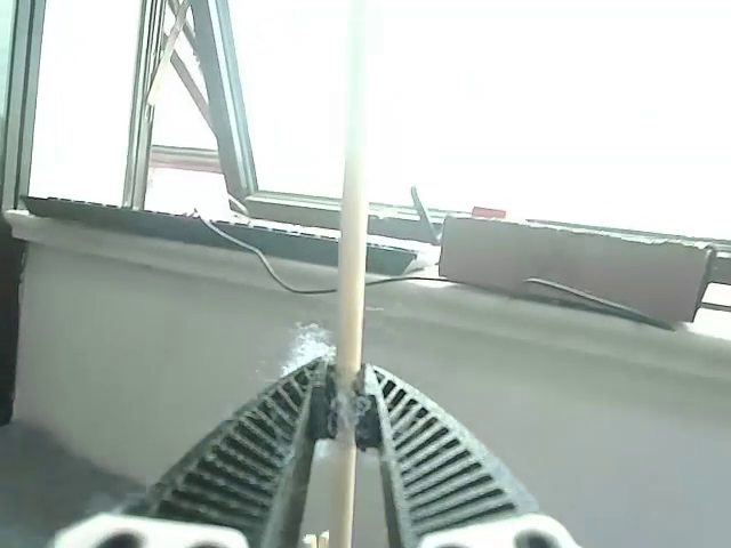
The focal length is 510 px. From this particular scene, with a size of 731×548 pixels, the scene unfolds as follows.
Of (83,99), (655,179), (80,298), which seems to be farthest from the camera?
(655,179)

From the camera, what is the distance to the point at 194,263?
0.484 m

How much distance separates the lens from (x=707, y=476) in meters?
0.365

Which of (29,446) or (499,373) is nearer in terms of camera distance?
(499,373)

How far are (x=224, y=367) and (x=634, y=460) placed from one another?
369 millimetres

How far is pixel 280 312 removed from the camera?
48.4cm

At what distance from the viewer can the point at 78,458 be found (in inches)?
22.93

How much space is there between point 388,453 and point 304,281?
344 mm

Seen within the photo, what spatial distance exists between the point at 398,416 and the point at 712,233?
0.739 m

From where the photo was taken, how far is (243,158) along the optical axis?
890 mm

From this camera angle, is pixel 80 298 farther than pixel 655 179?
No

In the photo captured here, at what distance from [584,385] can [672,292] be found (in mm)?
95

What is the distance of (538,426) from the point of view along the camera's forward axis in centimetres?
40.6

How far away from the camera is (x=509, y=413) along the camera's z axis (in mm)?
413

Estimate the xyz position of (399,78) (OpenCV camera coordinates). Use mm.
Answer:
(30, -290, 762)

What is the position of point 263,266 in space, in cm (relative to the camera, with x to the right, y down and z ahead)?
(-10.1, -0.7, 45.0)

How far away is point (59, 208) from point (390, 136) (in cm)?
47.0

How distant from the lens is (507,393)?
41.2 cm

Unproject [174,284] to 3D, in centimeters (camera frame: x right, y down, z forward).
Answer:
(-20.9, 1.1, 52.8)

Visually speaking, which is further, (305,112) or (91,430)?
(305,112)

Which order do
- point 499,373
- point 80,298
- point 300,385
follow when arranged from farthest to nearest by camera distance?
point 80,298 > point 499,373 > point 300,385

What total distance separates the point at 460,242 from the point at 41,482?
49.5cm

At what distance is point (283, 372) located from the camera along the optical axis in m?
0.487
